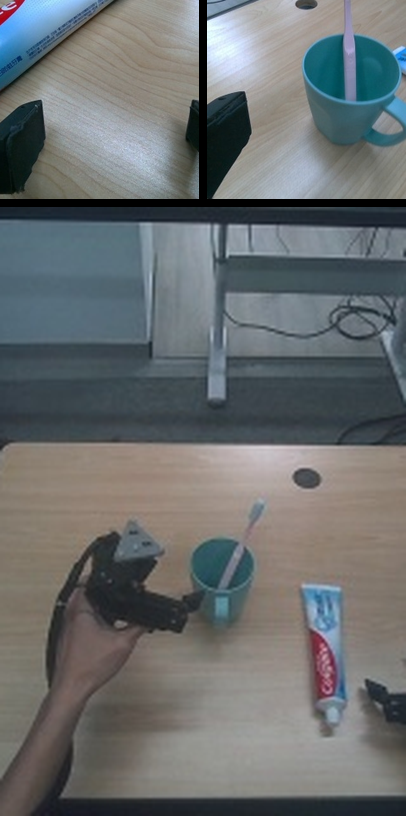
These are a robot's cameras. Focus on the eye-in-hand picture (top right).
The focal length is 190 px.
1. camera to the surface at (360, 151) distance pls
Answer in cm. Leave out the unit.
21.6
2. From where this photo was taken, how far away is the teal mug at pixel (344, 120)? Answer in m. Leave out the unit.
0.162
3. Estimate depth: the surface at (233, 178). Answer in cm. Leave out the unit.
21.2
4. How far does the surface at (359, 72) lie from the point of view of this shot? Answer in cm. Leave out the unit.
21.5
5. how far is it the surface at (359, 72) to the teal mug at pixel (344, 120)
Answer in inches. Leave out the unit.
3.1
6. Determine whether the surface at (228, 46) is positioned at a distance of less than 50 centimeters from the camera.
Yes.
